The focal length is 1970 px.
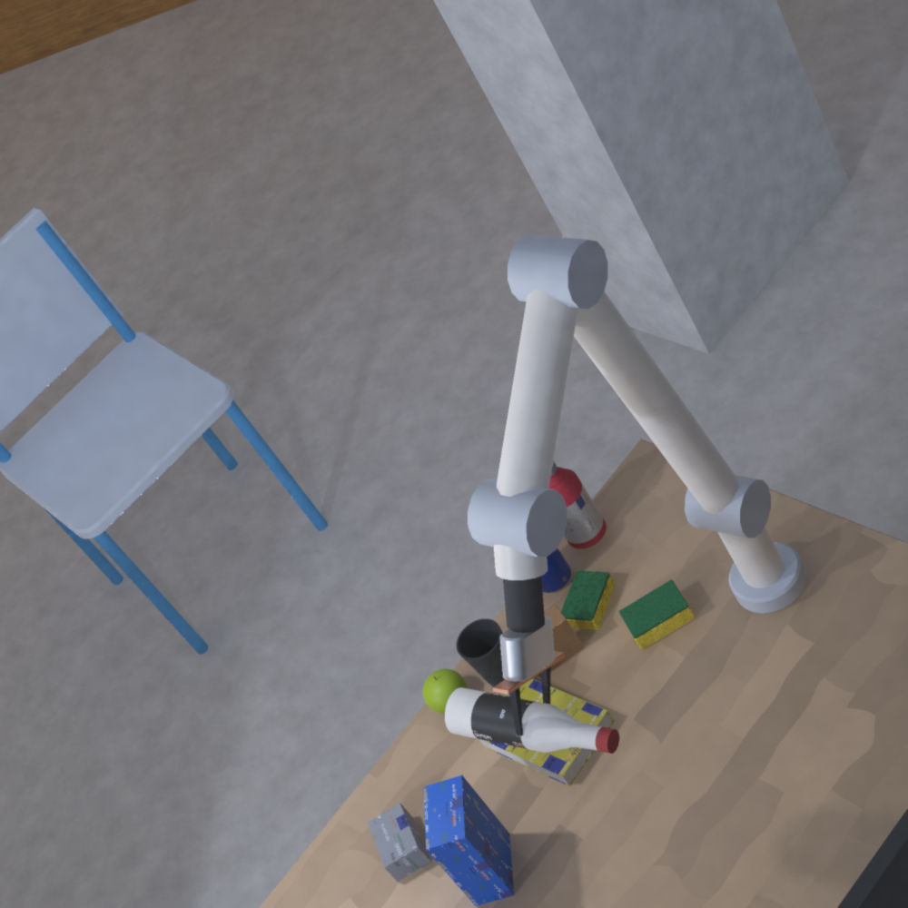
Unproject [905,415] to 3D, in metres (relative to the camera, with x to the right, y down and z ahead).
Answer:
(0.890, -0.076, 3.886)

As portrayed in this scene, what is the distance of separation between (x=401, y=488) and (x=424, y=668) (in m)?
0.519

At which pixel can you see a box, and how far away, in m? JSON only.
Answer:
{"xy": [468, 841], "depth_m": 2.638}

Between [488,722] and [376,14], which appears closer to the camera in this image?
[488,722]

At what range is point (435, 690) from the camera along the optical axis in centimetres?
296.3

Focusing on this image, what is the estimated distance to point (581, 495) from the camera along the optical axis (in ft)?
9.961

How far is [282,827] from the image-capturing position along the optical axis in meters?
3.898

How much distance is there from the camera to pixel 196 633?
4.286m

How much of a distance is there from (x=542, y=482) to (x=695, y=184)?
179.9 centimetres

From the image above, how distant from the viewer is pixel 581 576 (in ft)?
9.920

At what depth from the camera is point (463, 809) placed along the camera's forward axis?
2.663m

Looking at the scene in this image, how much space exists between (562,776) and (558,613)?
258 millimetres

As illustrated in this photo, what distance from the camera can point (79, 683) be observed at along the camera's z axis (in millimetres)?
4424

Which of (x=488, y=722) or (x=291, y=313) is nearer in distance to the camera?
(x=488, y=722)

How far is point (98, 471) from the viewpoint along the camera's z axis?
13.500 ft

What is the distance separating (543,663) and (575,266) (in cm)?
49.8

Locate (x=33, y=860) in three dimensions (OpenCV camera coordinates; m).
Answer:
(-0.882, 0.852, 4.135)

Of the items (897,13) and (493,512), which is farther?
(897,13)

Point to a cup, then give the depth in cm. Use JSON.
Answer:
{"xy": [482, 649], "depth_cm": 298.3}
